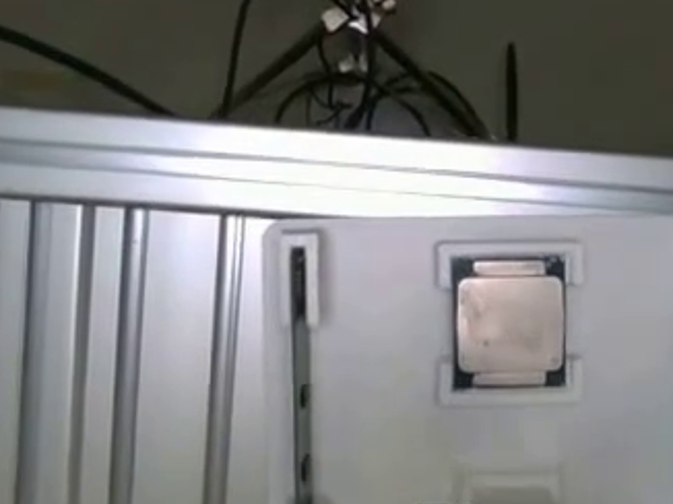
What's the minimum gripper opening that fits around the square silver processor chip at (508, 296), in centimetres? around 4.2 cm
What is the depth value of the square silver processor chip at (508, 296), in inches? around 12.5 in
